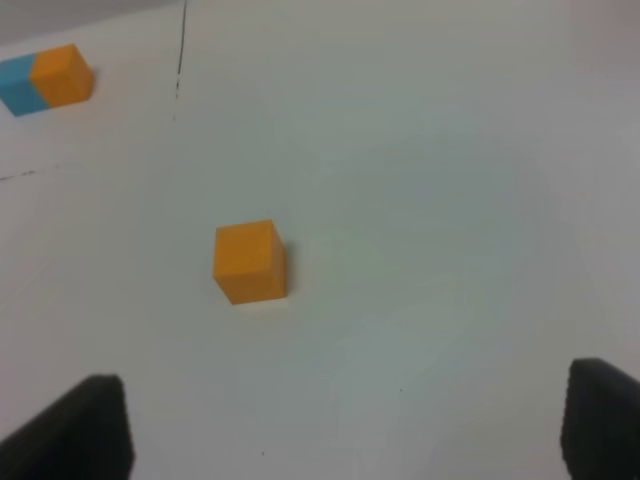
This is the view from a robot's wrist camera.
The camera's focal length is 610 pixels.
Does the template seen at (45, 79) lie beyond 0.9 meters of the camera?
Options: Yes | No
=> No
Depth of the point at (608, 405) from the viewer?
Options: 0.101 meters | 0.043 meters | 0.066 meters | 0.156 meters
=> 0.101 meters
Calculate the distance from the template seen at (45, 79) to the orange cube seen at (251, 260).
Options: 1.697 meters | 0.928 meters | 0.508 meters | 0.278 meters
=> 0.278 meters
The orange cube seen at (251, 260) closer than 0.8 meters to the lens?
Options: Yes | No
=> Yes
Does the gap between the lens and the point at (125, 92) exceed 0.7 meters?
Options: Yes | No
=> No
Please estimate how far the point at (443, 27) lies from the point at (405, 265).
Options: 0.412 meters | 0.238 meters
=> 0.238 meters
Which sits in front relative to the camera, the point at (443, 27) or the point at (507, 234)?
Options: the point at (507, 234) | the point at (443, 27)
=> the point at (507, 234)
